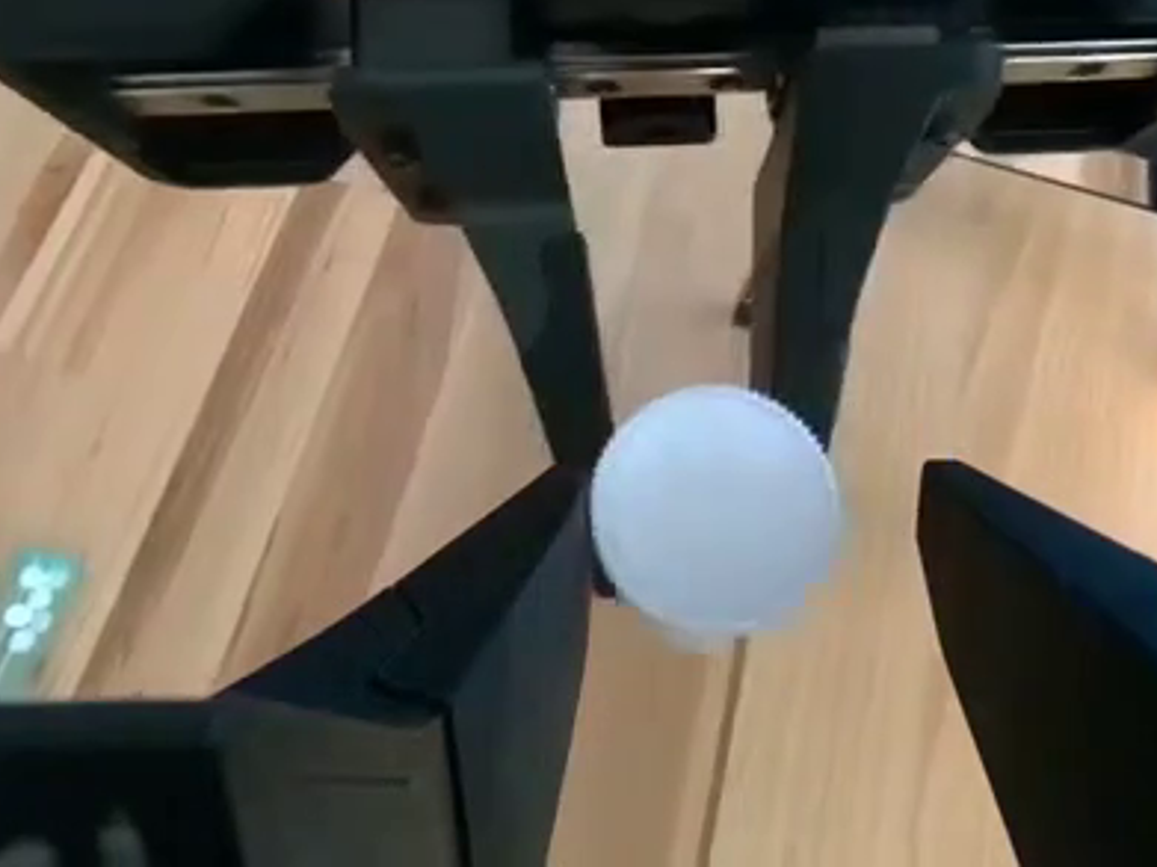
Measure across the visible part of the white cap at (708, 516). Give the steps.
Real size ~ 2.7 cm
Opposite edges: (625, 601), (802, 423)
Apparent size = sqrt((802 - 625)**2 + (601 - 423)**2) = 251 px
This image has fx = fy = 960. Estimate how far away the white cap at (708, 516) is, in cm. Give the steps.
Distance from the camera = focal length * real size / apparent size = 960 * 2.7 / 251 = 10.3 cm
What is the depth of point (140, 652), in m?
0.348
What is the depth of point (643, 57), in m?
0.160
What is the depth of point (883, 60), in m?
0.149
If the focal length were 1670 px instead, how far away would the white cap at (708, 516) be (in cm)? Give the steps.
Distance from the camera = focal length * real size / apparent size = 1670 * 2.7 / 251 = 18.0 cm
